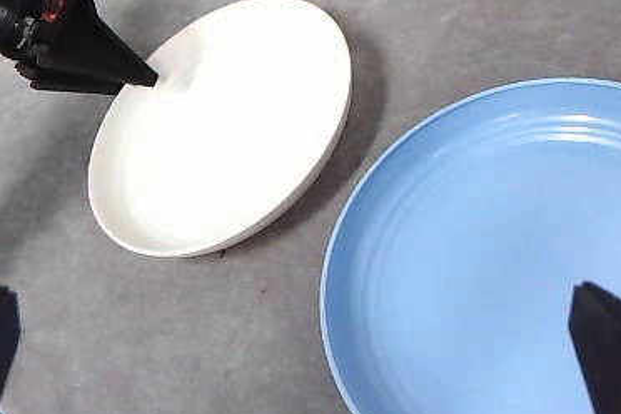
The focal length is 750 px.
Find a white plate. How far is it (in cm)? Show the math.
Location: (204, 156)
Opposite edges: (113, 237), (331, 19)
Size in the image = √((331 - 113)² + (237 - 19)²) = 308 px
Actual size ≈ 19.4 cm
Depth = focal length · actual size / size in the image = 750 · 19.4 / 308 = 47.2 cm
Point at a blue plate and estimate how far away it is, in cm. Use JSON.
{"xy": [541, 187], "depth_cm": 36.3}
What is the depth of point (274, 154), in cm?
46.1
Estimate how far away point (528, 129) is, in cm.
37.8
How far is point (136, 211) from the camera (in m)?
0.488
